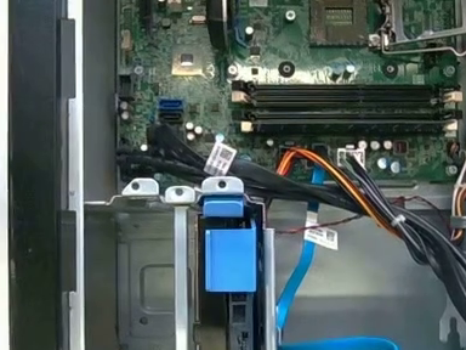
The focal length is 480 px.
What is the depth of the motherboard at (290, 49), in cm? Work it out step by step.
True size ~ 22.9 cm
Edge pixels: (118, 49), (445, 49)
Apparent size = 445 - 118 = 327 px
Depth = focal length * true size / apparent size = 480 * 22.9 / 327 = 33.6 cm
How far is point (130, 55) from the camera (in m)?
0.340
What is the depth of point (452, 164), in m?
0.347
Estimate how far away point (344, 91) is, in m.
0.339
